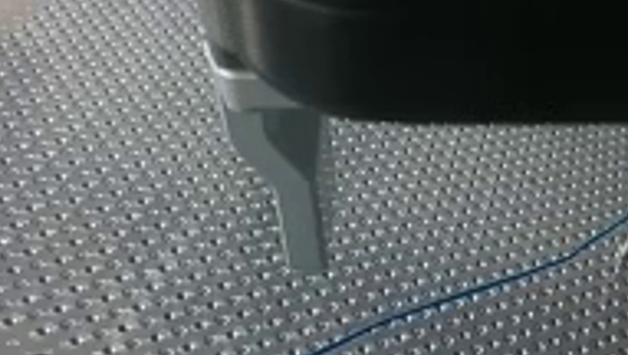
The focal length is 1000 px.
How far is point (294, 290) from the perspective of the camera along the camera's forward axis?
0.661 m

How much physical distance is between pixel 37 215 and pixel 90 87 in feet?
0.557

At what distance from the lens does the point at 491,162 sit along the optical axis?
0.830 m

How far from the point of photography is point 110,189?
72.2cm

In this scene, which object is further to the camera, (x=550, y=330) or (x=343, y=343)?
(x=550, y=330)

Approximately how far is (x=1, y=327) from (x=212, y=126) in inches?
10.29

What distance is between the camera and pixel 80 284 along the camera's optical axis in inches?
25.11

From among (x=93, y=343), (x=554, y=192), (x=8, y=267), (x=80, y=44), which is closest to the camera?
(x=93, y=343)

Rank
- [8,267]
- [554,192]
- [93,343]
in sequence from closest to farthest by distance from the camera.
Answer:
[93,343], [8,267], [554,192]

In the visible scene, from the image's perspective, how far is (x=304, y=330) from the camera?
24.84 inches

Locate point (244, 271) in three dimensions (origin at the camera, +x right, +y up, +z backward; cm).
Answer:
(-4.5, -6.2, -67.0)

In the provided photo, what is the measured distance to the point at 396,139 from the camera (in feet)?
2.738

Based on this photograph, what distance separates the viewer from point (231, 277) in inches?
26.07

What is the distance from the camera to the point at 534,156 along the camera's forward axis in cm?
85.1

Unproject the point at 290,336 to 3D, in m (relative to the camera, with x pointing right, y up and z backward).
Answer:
(-0.014, -0.100, -0.626)

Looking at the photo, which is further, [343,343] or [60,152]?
[60,152]

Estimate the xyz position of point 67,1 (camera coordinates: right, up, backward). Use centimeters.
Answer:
(-21.9, 15.7, -93.6)

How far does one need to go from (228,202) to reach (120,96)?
0.153 m

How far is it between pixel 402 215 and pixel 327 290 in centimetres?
11.2

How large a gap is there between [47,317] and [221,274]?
0.367 ft

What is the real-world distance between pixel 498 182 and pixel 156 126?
0.901 ft

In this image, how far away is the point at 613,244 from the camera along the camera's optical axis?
759 millimetres

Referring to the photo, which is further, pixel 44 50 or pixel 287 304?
pixel 44 50
